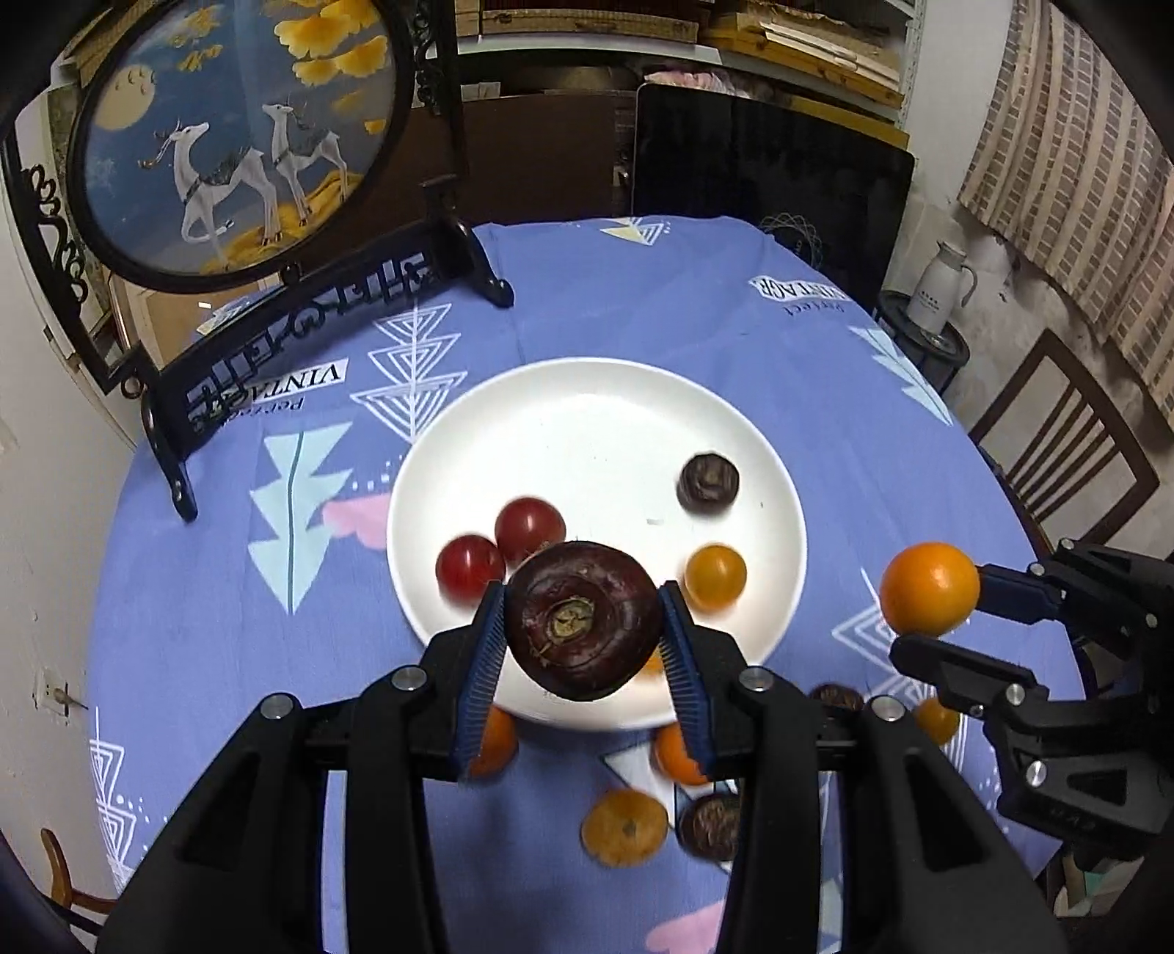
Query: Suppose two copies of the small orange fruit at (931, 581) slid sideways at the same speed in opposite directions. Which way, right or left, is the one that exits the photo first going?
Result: right
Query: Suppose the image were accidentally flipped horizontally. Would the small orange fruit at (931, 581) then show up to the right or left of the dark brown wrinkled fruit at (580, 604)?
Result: left
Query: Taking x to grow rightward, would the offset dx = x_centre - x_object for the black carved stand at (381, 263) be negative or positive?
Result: positive
